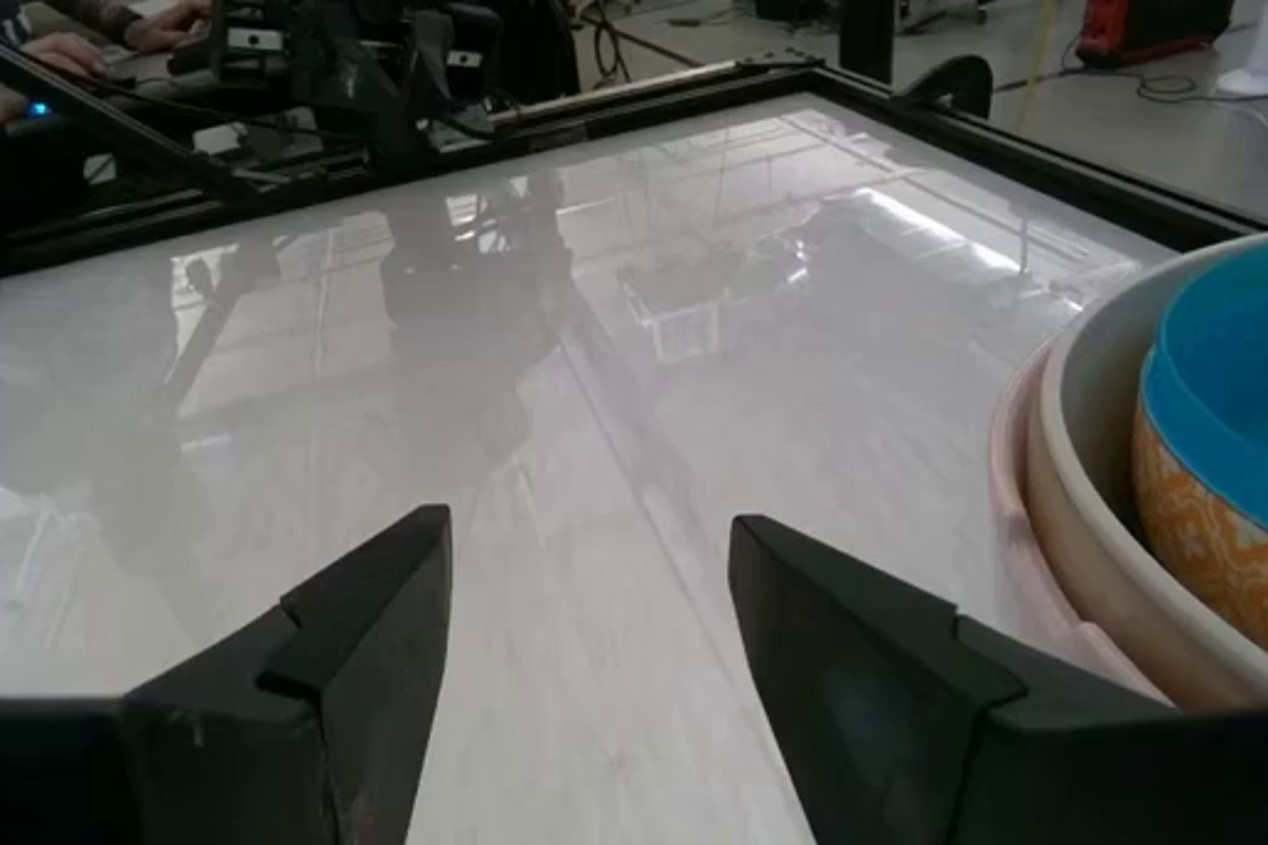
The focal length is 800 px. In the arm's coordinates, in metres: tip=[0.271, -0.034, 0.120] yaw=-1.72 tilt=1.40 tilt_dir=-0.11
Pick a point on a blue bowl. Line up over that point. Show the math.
Blue bowl: pixel (1229, 453)
Where the gripper would land: below the image
Offset right in the image ~ 0.112 m
Offset up in the image ~ 0.031 m
Image right, in the arm's axes = (cos(yaw), sin(yaw)) = (cos(-1.72), sin(-1.72)) = (-0.149, -0.989)
Image up, in the arm's axes = (-sin(yaw), cos(yaw)) = (0.989, -0.149)
Move = offset right * image right + offset up * image up = 0.112 * (-0.149, -0.989) + 0.031 * (0.989, -0.149) = (0.014, -0.115) m
Goal = tip + move = (0.271, -0.034) + (0.014, -0.115) = (0.285, -0.149) m
Length of the move = sqrt(0.014**2 + (-0.115)**2) = 0.116 m
Lined up to begin with (within 0.02 m)? 0.116 >= 0.02, so no
